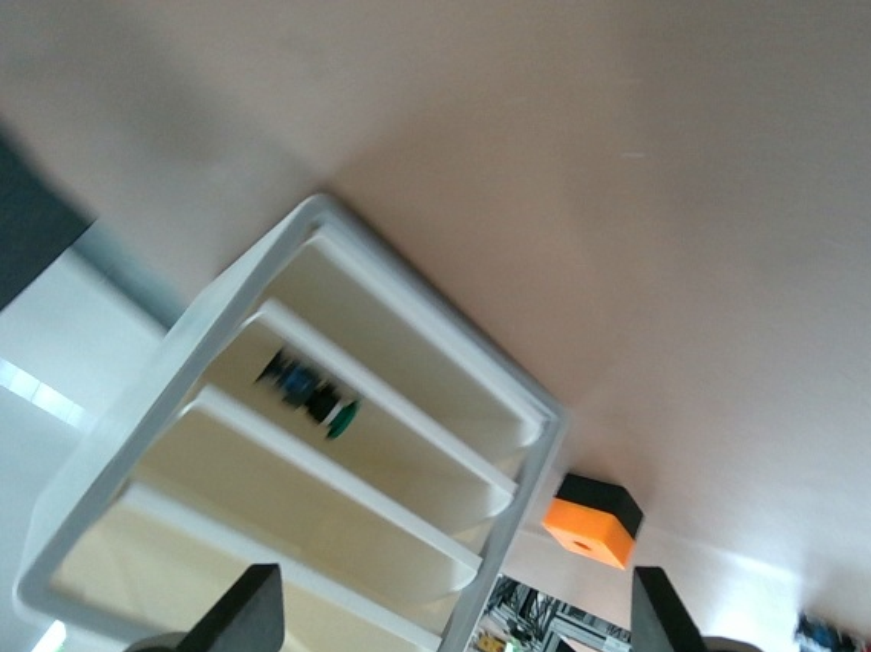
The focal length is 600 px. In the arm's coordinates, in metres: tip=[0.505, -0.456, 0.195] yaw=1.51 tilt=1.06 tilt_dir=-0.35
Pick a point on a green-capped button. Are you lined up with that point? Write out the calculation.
Green-capped button: pixel (316, 395)
Where the gripper would land, going straight down: (683, 139)
Error right in the image ≈ -0.198 m
Error up in the image ≈ -0.242 m
Image right, in the arm's axes = (cos(yaw), sin(yaw)) = (cos(1.51), sin(1.51)) = (0.061, 0.998)
Image up, in the arm's axes = (-sin(yaw), cos(yaw)) = (-0.998, 0.061)
Move = error right × image right + error up × image up = -0.198 × (0.061, 0.998) + (-0.242) × (-0.998, 0.061) = (0.229, -0.212) m
New position = tip + move = (0.505, -0.456) + (0.229, -0.212) = (0.734, -0.668) m
Distance to move = √(0.229² + (-0.212)²) = 0.312 m
Lined up (within 0.02 m)? 0.312 ≥ 0.02, so no
